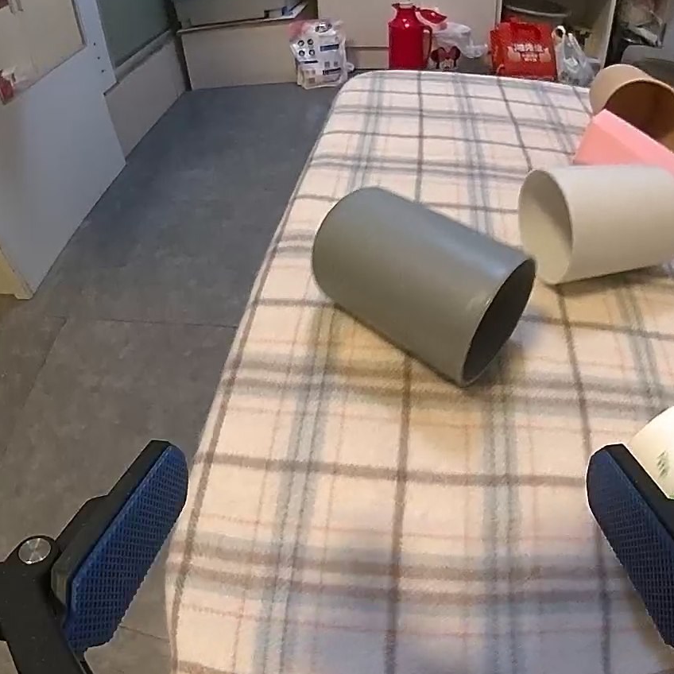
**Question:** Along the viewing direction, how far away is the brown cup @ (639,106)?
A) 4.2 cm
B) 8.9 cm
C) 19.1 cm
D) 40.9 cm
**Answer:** D

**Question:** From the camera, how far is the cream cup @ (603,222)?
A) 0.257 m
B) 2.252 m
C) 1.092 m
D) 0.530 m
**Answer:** A

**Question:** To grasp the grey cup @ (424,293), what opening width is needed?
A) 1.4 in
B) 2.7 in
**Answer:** B

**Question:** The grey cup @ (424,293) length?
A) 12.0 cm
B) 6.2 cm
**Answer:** A

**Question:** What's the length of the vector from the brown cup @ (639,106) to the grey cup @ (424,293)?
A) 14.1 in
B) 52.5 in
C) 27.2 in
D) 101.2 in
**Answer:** A

